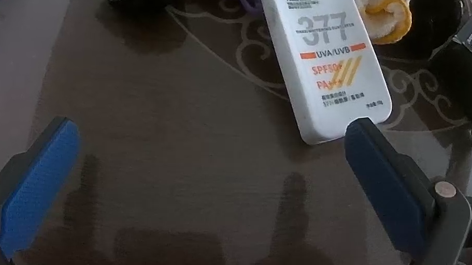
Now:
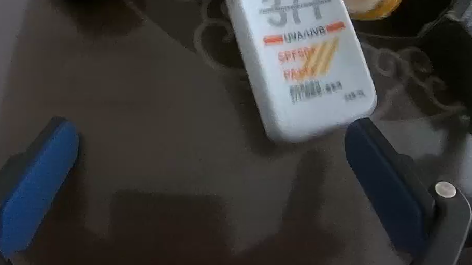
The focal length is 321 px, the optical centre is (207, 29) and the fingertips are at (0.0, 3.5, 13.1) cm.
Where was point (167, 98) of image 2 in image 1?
[213, 105]
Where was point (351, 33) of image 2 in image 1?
[371, 53]
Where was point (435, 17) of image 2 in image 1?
[443, 42]
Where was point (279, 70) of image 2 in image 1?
[313, 80]
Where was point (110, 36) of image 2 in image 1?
[156, 52]
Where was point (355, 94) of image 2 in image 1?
[375, 103]
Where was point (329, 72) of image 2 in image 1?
[353, 84]
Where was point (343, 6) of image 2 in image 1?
[364, 30]
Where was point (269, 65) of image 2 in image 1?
[305, 76]
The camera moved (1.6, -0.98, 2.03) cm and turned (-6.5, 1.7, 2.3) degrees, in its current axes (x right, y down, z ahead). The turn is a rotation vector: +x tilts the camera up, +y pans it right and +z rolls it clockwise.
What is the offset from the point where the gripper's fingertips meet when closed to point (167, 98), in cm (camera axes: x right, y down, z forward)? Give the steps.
Same point in image 1: (213, 105)
Lens distortion: small
With the camera's turn undone = (213, 105) rotated by (6.5, -1.7, -2.3) degrees = (206, 67)
Shift in x = 206 - 167 = 39 px
Pixels from centre = 206 - 207 = -1 px
Depth = (focal length × move right - pixels from centre × move ahead) / shift = (321 × 1.6 - (-1) × 2.03) / 39 = (513.6 - (-2.03)) / 39 = 515.63 / 39 = 13.2 cm
Right of the camera = (x - centre x) × depth / focal length = (167 - 207) × 13.2 / 321 = -1.6 cm
Down from the camera = (y - centre y) × depth / focal length = (98 - 29) × 13.2 / 321 = 2.8 cm
Offset = (right, down, depth) - fingertips = (-1.6, 2.8, 13.2) - (0.0, 3.5, 13.1) = (-1.6, -0.7, 0.1) cm
Between the fingers? yes
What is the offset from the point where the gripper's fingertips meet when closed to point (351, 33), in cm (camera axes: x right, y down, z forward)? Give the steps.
Same point in image 1: (371, 53)
Lens distortion: noticeable, but triangulation still works here
With the camera's turn undone = (371, 53) rotated by (6.5, -1.7, -2.3) degrees = (359, 10)
Shift in y = 10 - 33 = -23 px
Pixels from centre = 10 - 29 = -19 px
Depth = (focal length × move down - pixels from centre × move ahead) / shift = (321 × (-0.98) - (-19) × 2.03) / (-23) = (-314.58 - (-38.57)) / (-23) = -276.01 / (-23) = 12.0 cm
Right of the camera ≈ 5.8 cm
Down from the camera ≈ 0.2 cm
Offset = (right, down, depth) - fingertips = (5.8, 0.2, 12.0) - (0.0, 3.5, 13.1) = (5.8, -3.3, -1.1) cm
Between the fingers? no
